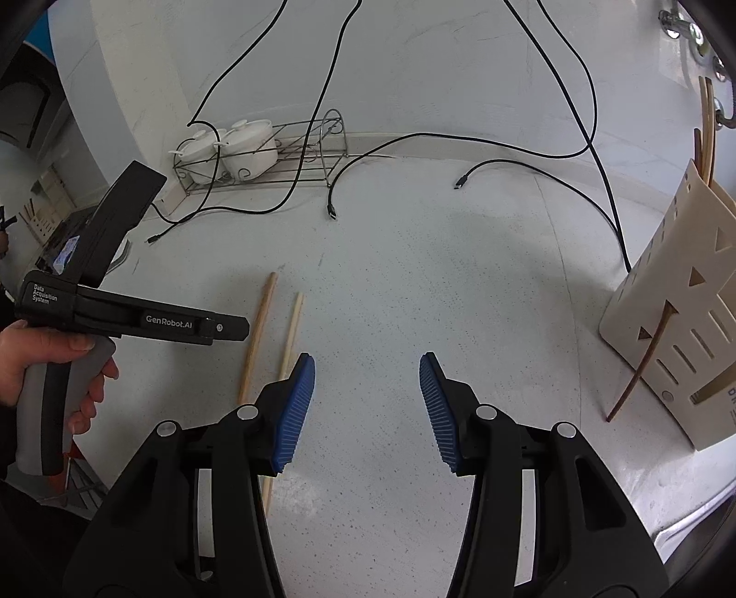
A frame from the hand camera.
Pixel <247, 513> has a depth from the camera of 4.2 centimeters.
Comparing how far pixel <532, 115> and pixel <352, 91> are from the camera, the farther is pixel <352, 91>.
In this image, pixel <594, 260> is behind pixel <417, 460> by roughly 7.7 centimeters.
